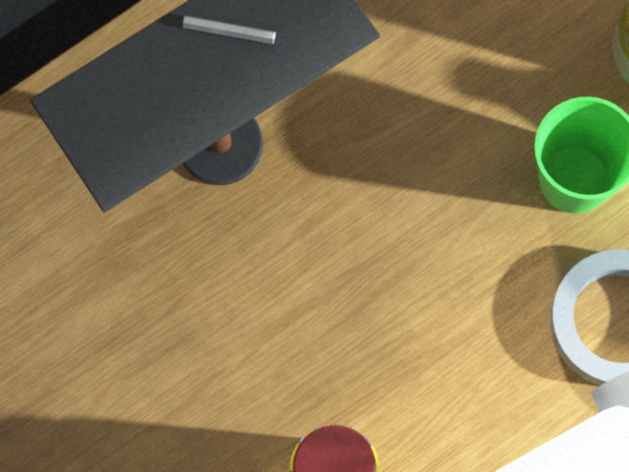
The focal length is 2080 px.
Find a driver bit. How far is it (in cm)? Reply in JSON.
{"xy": [229, 29], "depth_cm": 150.6}
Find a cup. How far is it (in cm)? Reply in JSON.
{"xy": [583, 153], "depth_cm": 169.7}
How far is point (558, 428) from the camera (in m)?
1.648
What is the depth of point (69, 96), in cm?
150.4
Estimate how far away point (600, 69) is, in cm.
171.8
